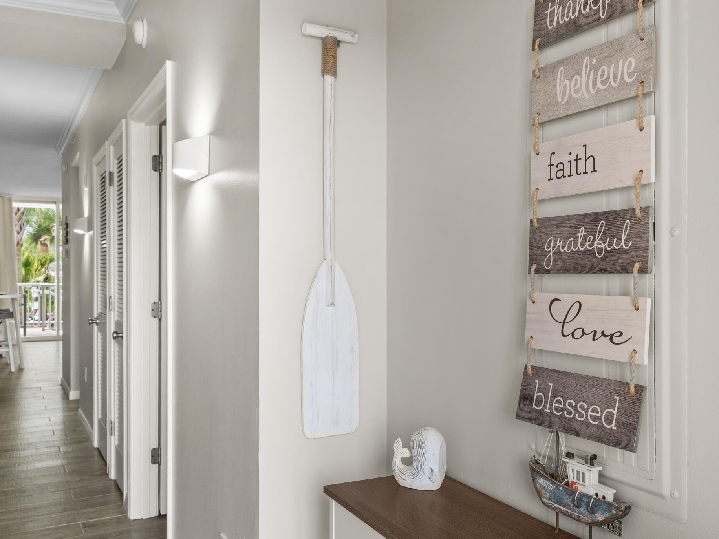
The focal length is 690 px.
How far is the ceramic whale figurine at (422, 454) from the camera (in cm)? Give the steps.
Edge pixels: (422, 427), (422, 490)
Real span ≈ 14.7 cm
Span in the image = 490 - 427 = 63 px
Distance = focal length * real span / span in the image = 690 * 14.7 / 63 = 161.0 cm
